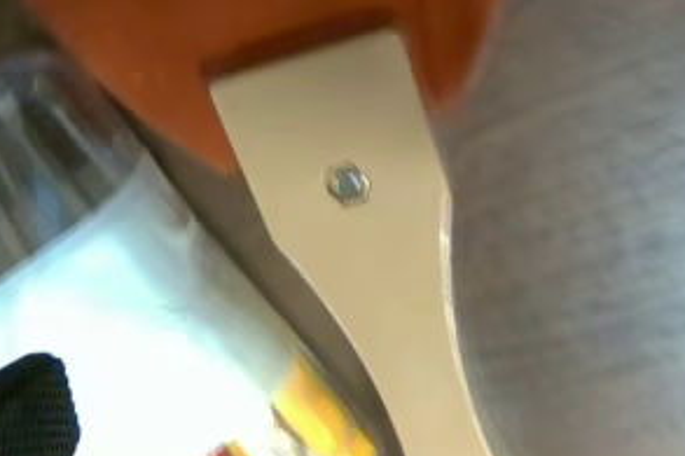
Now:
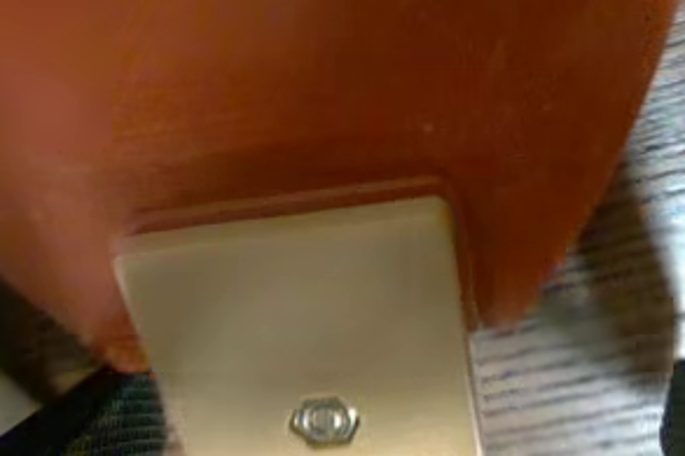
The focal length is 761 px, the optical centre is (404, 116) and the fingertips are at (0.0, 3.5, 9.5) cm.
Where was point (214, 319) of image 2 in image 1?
[264, 119]
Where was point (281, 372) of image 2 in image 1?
[315, 152]
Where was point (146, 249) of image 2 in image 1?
[219, 81]
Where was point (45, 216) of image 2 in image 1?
[167, 72]
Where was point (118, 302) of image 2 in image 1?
[219, 128]
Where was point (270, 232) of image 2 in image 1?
[290, 58]
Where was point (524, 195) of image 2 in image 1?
[445, 18]
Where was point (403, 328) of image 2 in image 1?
[385, 114]
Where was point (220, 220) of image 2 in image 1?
[267, 60]
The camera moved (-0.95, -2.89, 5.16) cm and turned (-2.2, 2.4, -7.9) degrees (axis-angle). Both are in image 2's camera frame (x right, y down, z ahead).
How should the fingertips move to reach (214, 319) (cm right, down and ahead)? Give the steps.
Match in image 1: (264, 119)
Lens distortion: small
With the camera's turn undone = (264, 119) rotated by (2.2, -2.4, 7.9) degrees = (234, 68)
Disparity in y = 68 - 319 = -251 px
Pixels from centre = 68 - 116 = -48 px
Depth = (focal length × move down - pixels from centre × move ahead) / disparity = (761 × (-2.89) - (-48) × 5.16) / (-251) = (-2199.29 - (-247.68)) / (-251) = -1951.61 / (-251) = 7.8 cm
Right of the camera = (x - centre x) × depth / focal length = (214 - 404) × 7.8 / 761 = -1.9 cm
Down from the camera = (y - centre y) × depth / focal length = (319 - 116) × 7.8 / 761 = 2.1 cm
Offset = (right, down, depth) - fingertips = (-1.9, 2.1, 7.8) - (0.0, 3.5, 9.5) = (-1.9, -1.4, -1.7) cm
Between the fingers? no
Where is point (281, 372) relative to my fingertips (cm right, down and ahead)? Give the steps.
Match in image 1: (315, 152)
Lens distortion: small
With the camera's turn undone = (315, 152) rotated by (2.2, -2.4, 7.9) degrees = (281, 108)
Disparity in y = 108 - 372 = -264 px
Pixels from centre = 108 - 116 = -8 px
Depth = (focal length × move down - pixels from centre × move ahead) / disparity = (761 × (-2.89) - (-8) × 5.16) / (-264) = (-2199.29 - (-41.28)) / (-264) = -2158.01 / (-264) = 8.2 cm
Right of the camera = (x - centre x) × depth / focal length = (281 - 404) × 8.2 / 761 = -1.3 cm
Down from the camera = (y - centre y) × depth / focal length = (372 - 116) × 8.2 / 761 = 2.8 cm
Offset = (right, down, depth) - fingertips = (-1.3, 2.8, 8.2) - (0.0, 3.5, 9.5) = (-1.3, -0.7, -1.3) cm
Between the fingers? maybe
